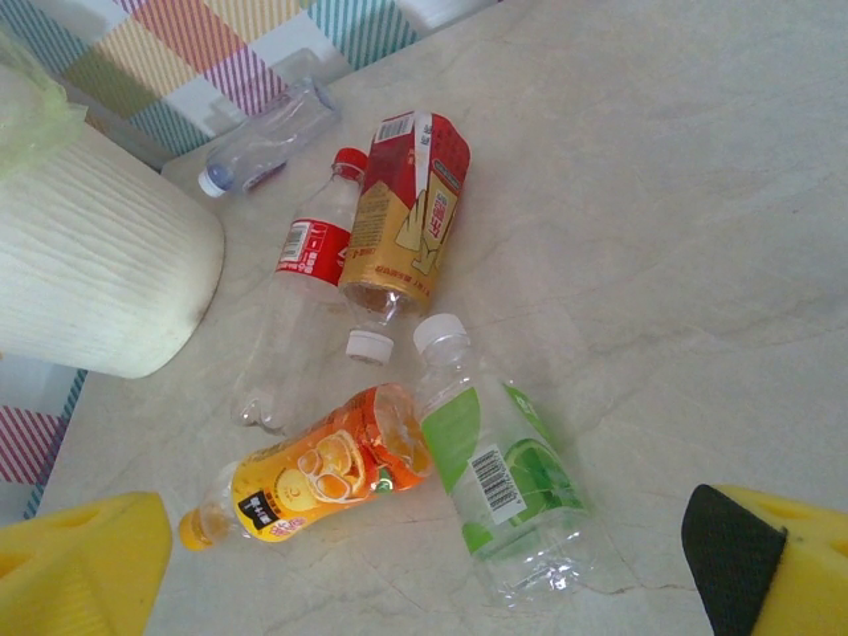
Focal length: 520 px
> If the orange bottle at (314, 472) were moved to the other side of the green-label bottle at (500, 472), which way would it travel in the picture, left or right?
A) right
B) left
A)
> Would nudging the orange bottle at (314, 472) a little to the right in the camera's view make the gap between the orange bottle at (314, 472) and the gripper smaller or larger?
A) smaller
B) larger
A)
